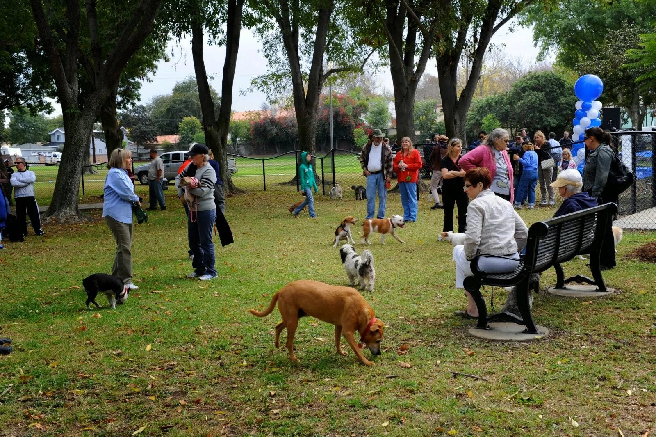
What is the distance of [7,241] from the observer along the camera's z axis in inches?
513

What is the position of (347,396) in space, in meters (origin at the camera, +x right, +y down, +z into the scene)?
(0.14, 1.27, 4.17)

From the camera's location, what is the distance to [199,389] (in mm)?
4492

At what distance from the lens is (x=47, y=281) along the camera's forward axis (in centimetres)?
871

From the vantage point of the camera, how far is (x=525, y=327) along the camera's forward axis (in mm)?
5430

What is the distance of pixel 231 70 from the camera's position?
21.8 meters

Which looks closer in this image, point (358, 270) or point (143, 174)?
point (358, 270)

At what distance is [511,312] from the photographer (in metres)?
5.68

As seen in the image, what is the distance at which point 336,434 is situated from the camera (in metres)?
3.64

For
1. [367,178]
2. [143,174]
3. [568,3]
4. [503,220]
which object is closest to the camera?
[503,220]

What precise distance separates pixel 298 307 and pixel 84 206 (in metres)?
15.7

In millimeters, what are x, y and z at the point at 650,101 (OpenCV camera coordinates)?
(21042, -7652, 37969)

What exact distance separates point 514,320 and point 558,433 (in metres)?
1.83

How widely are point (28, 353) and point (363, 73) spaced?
87.7 ft

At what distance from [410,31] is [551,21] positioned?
29174 mm

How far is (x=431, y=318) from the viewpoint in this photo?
6027 mm

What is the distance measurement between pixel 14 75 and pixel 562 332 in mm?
32626

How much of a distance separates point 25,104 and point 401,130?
24.4 metres

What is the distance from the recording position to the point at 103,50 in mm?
19859

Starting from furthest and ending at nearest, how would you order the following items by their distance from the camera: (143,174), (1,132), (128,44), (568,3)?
(1,132), (568,3), (143,174), (128,44)

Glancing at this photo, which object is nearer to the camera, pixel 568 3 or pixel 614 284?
pixel 614 284

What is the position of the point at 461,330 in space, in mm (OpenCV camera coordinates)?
(1280, 1070, 5562)

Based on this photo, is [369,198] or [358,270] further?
[369,198]
